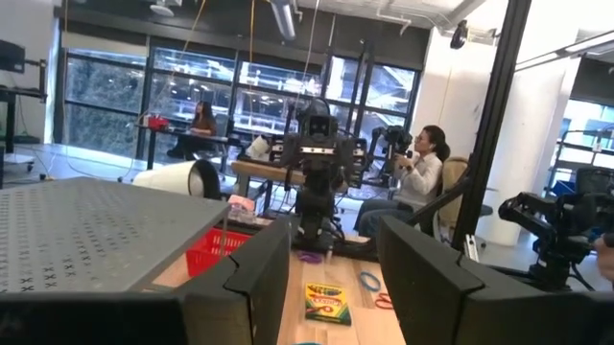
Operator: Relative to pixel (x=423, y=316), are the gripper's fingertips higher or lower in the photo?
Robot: higher
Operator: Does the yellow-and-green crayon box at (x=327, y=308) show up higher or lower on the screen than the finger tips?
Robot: lower
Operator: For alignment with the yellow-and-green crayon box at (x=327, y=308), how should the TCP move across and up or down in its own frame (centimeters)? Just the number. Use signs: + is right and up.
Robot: (1.8, -30.9)
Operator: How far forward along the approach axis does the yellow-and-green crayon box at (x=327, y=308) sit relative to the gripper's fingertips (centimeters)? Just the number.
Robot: 29.3
